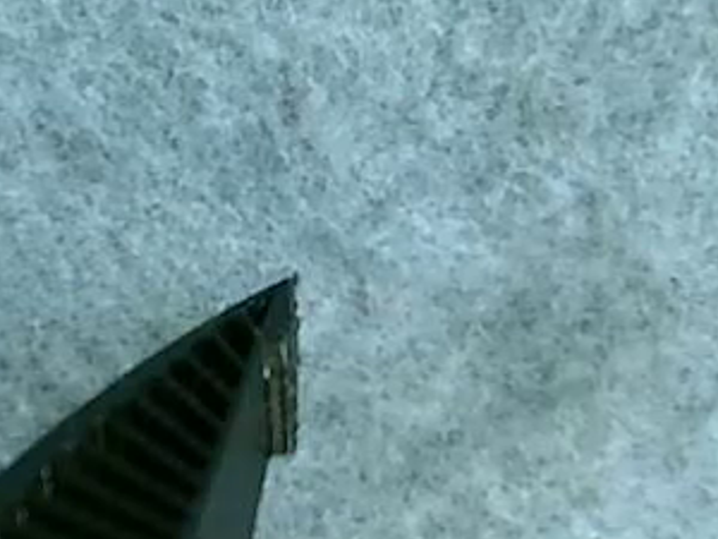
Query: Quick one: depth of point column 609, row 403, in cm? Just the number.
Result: 13.9
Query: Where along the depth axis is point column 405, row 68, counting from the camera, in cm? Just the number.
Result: 12.3
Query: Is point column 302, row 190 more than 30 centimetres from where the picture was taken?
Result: no
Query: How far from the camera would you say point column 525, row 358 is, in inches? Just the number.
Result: 5.4
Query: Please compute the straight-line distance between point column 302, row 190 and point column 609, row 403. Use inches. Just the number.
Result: 1.9
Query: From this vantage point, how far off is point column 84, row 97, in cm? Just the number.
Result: 12.2
